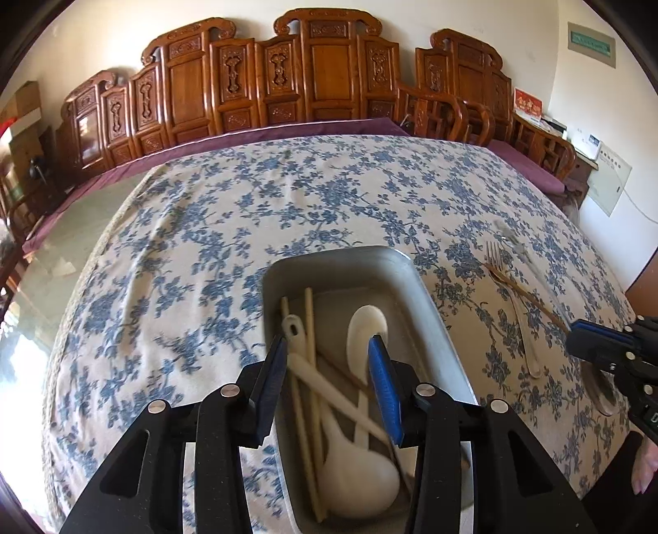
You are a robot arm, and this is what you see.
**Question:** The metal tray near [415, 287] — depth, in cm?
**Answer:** 19.7

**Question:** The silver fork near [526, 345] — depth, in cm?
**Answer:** 20.1

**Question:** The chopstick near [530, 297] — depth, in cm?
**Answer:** 24.2

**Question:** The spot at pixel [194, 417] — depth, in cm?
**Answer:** 6.7

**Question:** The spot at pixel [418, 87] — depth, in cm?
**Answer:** 98.7

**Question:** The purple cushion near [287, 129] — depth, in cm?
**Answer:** 95.2

